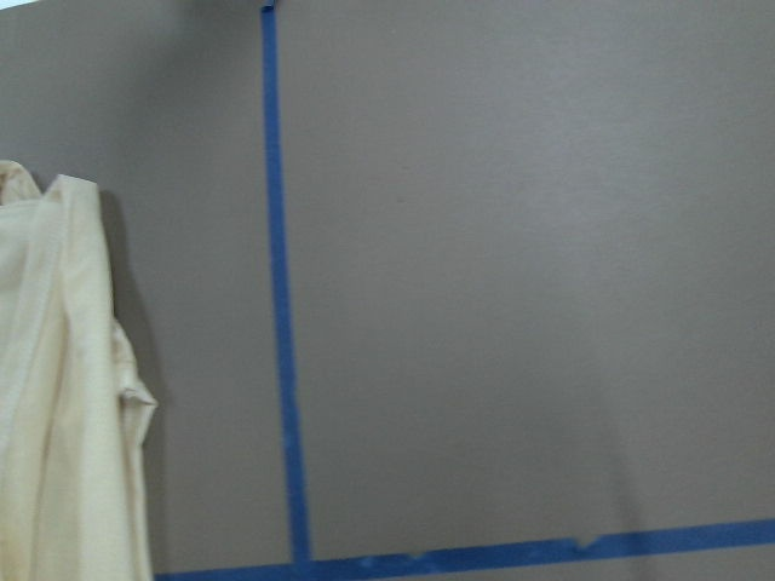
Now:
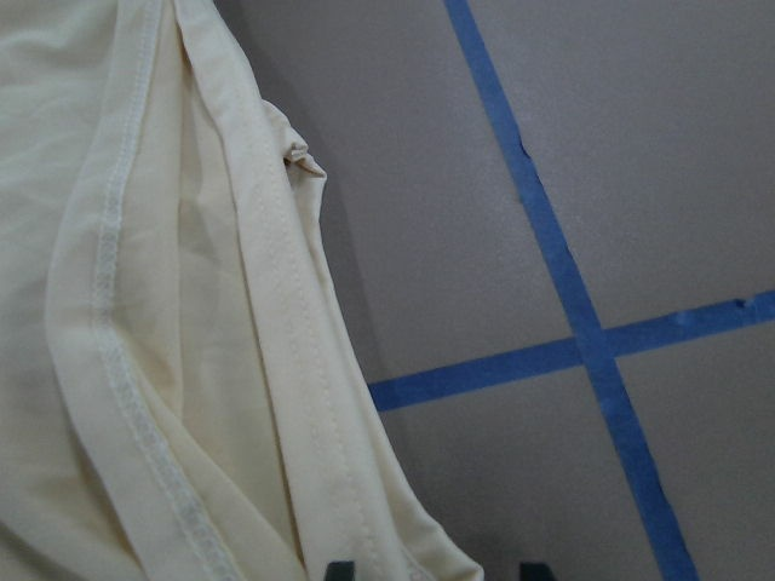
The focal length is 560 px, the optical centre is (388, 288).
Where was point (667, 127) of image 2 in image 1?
[403, 392]
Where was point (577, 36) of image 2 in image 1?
[359, 295]
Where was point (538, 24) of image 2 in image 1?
[333, 279]
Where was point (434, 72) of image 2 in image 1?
[248, 316]
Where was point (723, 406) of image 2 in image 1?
out of view
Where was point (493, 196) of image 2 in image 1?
[264, 437]
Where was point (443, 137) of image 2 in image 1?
[242, 379]
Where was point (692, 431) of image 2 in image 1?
out of view
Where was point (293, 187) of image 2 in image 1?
[132, 410]
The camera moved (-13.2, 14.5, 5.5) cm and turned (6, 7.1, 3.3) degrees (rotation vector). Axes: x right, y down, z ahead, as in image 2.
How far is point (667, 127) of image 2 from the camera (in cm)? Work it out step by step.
In image 1: (403, 392)
Lens distortion: small
Corrected for the turn = (403, 392) rotated by (-6, -7.1, -3.3) degrees = (341, 456)
Disparity in y = 456 - 127 = 329 px
Pixels from centre = 456 - 288 = 168 px
Depth = (focal length * move down - pixels from centre * move ahead) / disparity = (560 * 14.5 - 168 * 5.5) / 329 = (8120 - 924) / 329 = 7196 / 329 = 21.9 cm
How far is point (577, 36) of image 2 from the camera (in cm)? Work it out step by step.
In image 1: (359, 295)
Lens distortion: small
Corrected for the turn = (359, 295) rotated by (-6, -7.1, -3.3) degrees = (290, 358)
Disparity in y = 358 - 36 = 322 px
Pixels from centre = 358 - 288 = 70 px
Depth = (focal length * move down - pixels from centre * move ahead) / disparity = (560 * 14.5 - 70 * 5.5) / 322 = (8120 - 385) / 322 = 7735 / 322 = 24.0 cm
